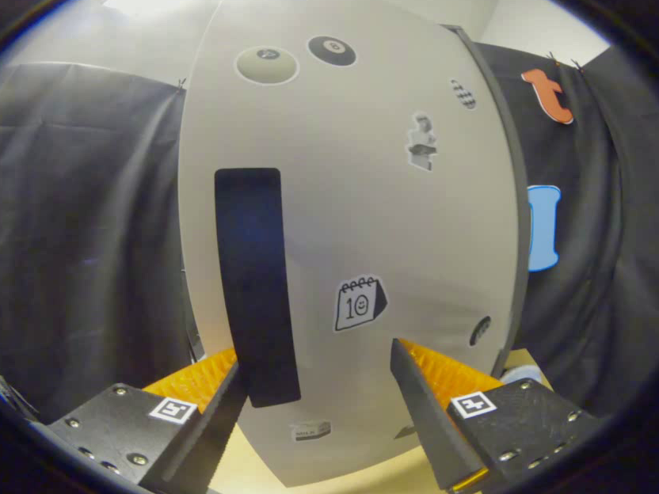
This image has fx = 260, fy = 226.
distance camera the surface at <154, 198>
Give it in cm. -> 80.4 centimeters
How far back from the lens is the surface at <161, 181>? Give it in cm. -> 82.2 centimeters
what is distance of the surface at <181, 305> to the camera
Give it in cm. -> 93.1 centimeters
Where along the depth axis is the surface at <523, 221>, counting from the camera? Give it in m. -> 0.271 meters
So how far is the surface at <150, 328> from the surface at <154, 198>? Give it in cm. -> 58.2 centimeters
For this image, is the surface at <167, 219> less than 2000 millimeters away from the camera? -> yes
